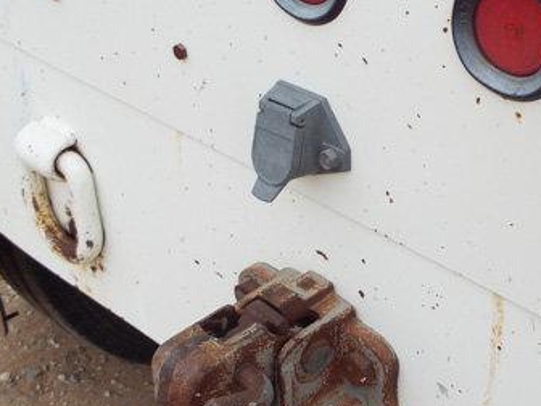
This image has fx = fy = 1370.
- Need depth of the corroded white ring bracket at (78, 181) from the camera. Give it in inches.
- It's about 63.4in away.
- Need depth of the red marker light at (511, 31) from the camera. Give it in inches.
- It's about 44.1in away.
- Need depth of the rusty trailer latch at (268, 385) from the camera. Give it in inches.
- It's about 54.9in away.
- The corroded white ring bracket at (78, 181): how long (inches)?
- It's about 7.0in long.
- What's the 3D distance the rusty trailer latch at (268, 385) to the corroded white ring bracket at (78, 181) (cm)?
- Approximately 39.0cm.
